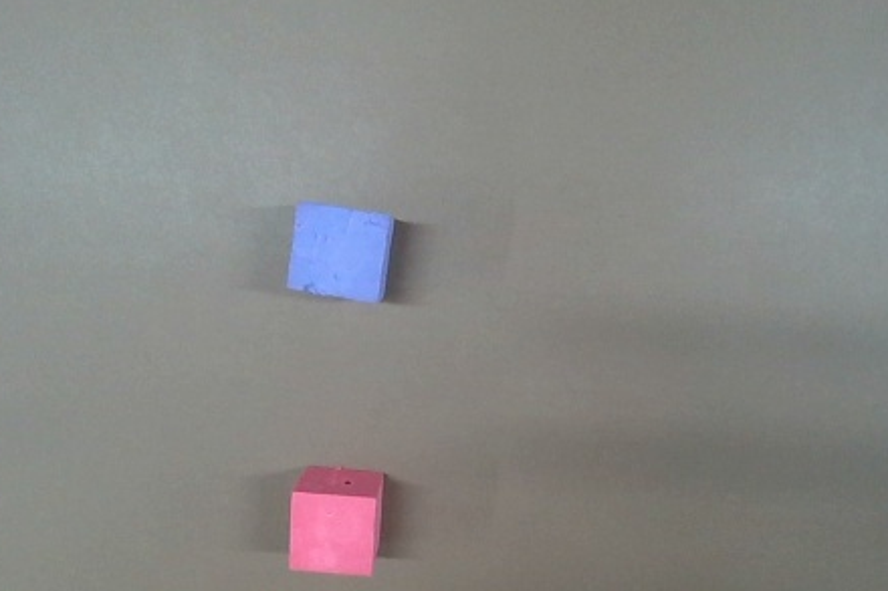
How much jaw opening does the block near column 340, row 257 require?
64 millimeters
